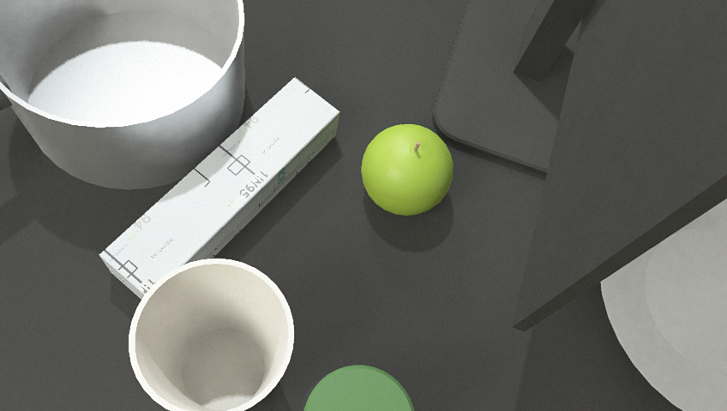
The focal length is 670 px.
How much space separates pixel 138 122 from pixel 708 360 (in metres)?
0.434

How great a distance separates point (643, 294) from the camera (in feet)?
1.668

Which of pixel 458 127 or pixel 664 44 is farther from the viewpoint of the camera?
pixel 458 127

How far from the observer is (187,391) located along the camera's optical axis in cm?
43.8

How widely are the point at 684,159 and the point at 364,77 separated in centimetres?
34.8

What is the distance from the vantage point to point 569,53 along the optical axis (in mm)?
587

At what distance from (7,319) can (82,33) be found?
0.765 ft

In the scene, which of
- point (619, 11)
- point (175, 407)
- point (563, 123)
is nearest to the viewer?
point (175, 407)

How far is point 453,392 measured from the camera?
0.465 meters

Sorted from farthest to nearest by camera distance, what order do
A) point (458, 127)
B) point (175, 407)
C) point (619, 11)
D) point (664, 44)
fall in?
point (458, 127) → point (619, 11) → point (175, 407) → point (664, 44)

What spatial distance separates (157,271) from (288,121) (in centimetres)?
14.3

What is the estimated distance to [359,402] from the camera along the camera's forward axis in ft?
1.073

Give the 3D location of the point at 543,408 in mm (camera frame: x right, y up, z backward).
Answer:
(126, -142, -469)

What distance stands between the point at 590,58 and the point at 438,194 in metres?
0.135

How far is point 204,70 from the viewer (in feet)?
1.767

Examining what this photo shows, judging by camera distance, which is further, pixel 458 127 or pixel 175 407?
pixel 458 127

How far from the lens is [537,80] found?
1.872 feet

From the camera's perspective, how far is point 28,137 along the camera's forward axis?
500 millimetres

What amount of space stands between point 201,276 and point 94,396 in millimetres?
125

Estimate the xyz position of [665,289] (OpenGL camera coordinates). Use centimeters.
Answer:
(23.2, -6.5, -51.4)

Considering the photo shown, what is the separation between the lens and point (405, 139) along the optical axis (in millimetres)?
470

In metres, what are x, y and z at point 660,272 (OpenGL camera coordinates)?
(0.230, -0.052, -0.519)

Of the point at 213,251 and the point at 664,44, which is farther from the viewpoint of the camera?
the point at 213,251
